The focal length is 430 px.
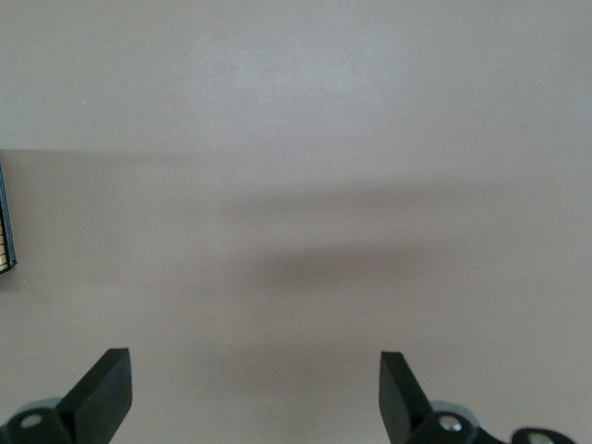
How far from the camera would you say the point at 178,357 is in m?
0.576

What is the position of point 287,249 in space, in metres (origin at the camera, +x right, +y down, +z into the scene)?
(-0.011, 0.034, 0.538)

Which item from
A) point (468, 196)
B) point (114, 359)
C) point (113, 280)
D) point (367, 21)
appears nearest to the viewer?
point (114, 359)

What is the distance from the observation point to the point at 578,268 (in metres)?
0.529

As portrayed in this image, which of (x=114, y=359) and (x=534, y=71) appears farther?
(x=534, y=71)

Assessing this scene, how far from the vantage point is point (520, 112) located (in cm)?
49.2

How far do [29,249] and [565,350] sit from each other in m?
0.711

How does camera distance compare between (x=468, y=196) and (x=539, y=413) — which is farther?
(x=539, y=413)

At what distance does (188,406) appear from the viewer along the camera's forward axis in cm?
59.2

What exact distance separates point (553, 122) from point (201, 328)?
19.81 inches

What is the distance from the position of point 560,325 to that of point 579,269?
0.249 ft

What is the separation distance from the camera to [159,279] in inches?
21.78

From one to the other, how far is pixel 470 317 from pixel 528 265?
9.6 cm

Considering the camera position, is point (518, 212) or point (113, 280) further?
point (113, 280)

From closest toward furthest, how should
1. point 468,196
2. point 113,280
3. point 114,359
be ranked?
point 114,359 < point 468,196 < point 113,280

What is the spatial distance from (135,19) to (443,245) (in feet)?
1.508

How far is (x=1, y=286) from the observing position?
564mm

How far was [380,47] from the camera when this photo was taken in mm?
482

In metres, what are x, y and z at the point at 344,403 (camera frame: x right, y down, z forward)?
(0.066, 0.246, 0.581)

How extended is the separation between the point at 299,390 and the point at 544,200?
0.395 metres

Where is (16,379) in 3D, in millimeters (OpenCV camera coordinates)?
(-394, 223, 594)

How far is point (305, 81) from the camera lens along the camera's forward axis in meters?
0.493

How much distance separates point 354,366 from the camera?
56.9 cm
